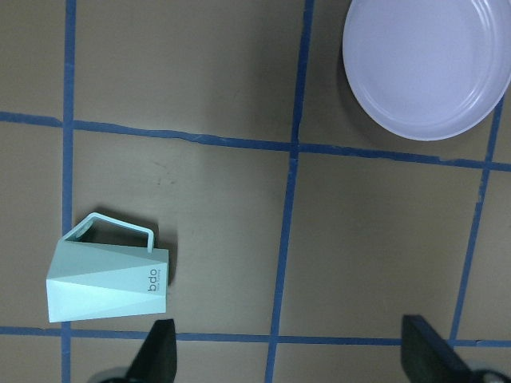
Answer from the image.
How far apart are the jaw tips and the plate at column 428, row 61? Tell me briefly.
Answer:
My estimate: 0.374 m.
